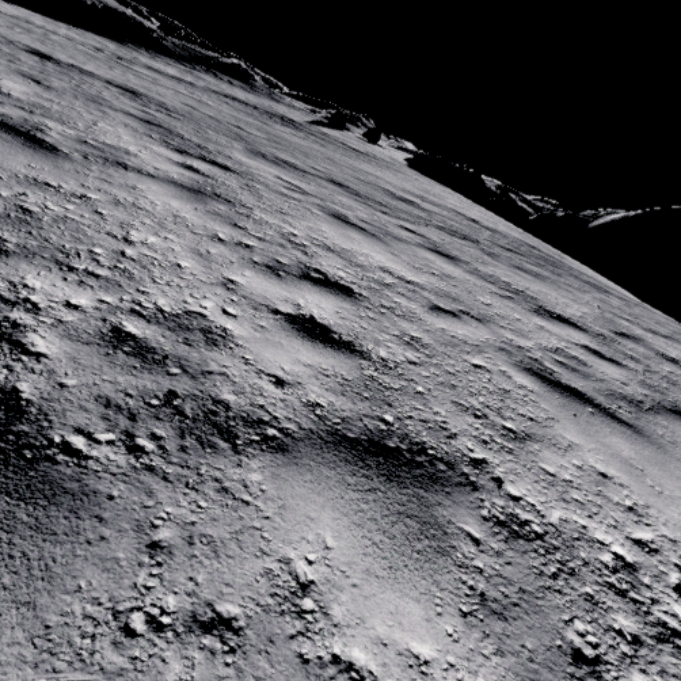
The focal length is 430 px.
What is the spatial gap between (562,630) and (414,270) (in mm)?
4475

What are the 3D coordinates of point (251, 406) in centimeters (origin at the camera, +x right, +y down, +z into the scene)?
(-41, 30, 203)

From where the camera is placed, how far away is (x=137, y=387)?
6.10 ft

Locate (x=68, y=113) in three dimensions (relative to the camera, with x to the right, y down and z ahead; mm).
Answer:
(-3759, -3148, 5984)

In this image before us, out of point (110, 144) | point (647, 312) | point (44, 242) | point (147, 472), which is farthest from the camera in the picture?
point (647, 312)

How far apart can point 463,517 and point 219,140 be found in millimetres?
9411

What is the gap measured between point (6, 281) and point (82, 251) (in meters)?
0.61

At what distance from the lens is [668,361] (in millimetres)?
6421

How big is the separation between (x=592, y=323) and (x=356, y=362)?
5611 millimetres

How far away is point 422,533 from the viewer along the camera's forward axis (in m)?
1.74

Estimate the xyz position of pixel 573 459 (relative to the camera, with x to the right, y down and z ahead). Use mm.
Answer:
(1482, 753, 2765)

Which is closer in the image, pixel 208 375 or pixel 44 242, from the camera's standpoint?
pixel 208 375

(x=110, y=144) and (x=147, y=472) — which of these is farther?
(x=110, y=144)

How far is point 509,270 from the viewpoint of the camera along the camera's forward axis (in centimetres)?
835

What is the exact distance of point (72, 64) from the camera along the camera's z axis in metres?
11.2

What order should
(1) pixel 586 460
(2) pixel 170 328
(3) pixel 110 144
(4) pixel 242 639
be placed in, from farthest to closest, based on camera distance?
(3) pixel 110 144, (1) pixel 586 460, (2) pixel 170 328, (4) pixel 242 639

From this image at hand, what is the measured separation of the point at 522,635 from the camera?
4.96 feet

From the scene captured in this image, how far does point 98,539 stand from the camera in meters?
1.27

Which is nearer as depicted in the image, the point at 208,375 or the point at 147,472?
the point at 147,472

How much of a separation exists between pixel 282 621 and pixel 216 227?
3565 millimetres

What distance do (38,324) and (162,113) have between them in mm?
9409

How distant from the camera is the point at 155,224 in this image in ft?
11.7

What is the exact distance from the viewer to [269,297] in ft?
10.4
